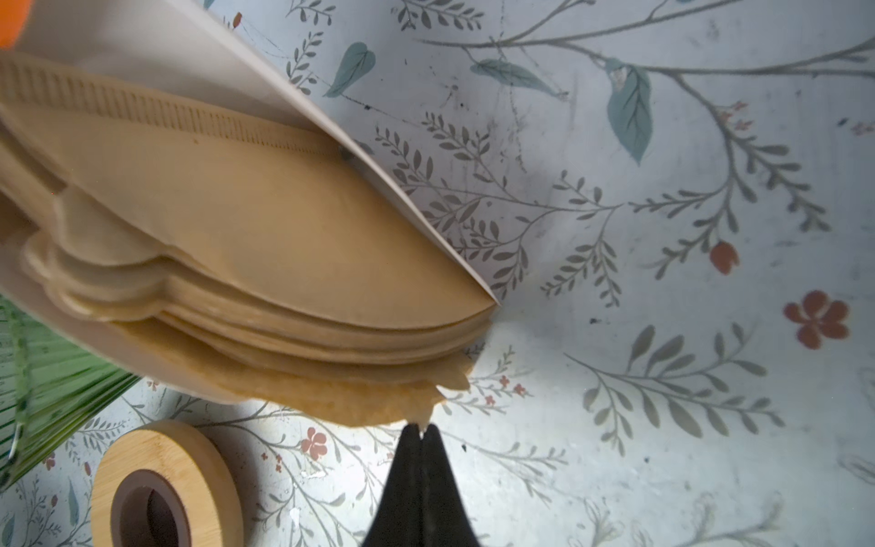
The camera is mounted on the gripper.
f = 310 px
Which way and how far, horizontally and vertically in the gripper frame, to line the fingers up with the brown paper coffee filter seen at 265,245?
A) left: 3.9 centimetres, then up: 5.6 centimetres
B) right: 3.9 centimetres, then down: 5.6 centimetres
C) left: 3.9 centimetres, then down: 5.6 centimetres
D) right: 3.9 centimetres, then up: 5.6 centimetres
A
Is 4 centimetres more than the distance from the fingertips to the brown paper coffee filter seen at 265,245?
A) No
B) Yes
A
